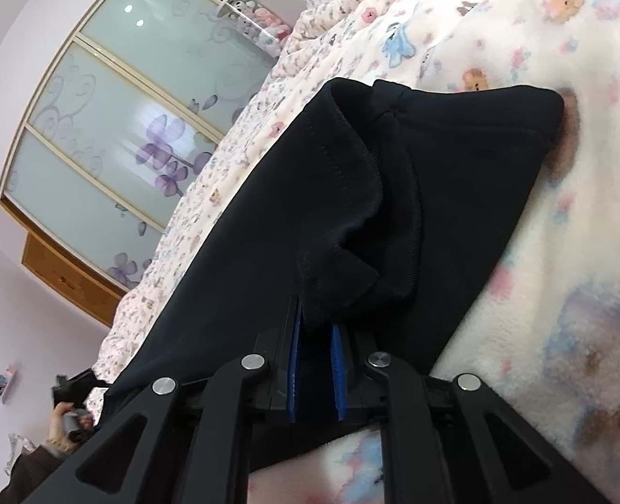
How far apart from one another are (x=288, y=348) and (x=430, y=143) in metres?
0.086

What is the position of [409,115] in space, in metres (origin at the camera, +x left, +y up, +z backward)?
(-0.041, 0.056, -0.105)

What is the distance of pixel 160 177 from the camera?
193.9cm

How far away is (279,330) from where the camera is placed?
97 mm

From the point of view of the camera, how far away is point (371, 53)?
0.614 ft

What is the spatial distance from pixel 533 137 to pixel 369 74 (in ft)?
0.494

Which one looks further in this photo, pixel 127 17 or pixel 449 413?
pixel 127 17

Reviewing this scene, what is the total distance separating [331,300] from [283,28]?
6.436 ft

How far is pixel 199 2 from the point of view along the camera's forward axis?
1417 millimetres

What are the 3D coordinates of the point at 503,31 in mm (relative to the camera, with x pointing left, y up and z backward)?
(-80, 89, -73)

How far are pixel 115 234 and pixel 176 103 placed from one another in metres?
1.168

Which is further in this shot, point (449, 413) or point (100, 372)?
point (100, 372)

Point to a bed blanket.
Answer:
(598,208)

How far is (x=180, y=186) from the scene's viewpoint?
2013mm

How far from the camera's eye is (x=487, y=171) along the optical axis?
0.241ft

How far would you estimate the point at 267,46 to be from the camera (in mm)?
1514

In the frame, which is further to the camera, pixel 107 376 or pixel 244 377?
pixel 107 376

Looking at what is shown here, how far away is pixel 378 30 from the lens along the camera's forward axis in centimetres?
19.9
